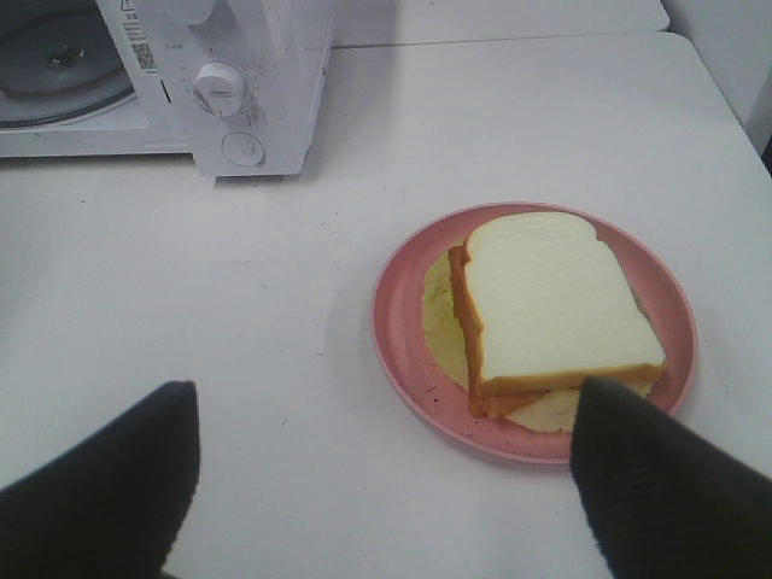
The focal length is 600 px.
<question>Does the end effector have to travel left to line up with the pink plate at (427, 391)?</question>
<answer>No.</answer>
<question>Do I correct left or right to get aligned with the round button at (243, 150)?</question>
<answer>left</answer>
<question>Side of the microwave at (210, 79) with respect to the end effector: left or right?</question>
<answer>left</answer>
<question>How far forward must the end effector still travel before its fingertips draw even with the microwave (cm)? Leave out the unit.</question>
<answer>36.6</answer>
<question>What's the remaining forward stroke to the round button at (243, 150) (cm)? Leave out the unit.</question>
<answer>41.4</answer>
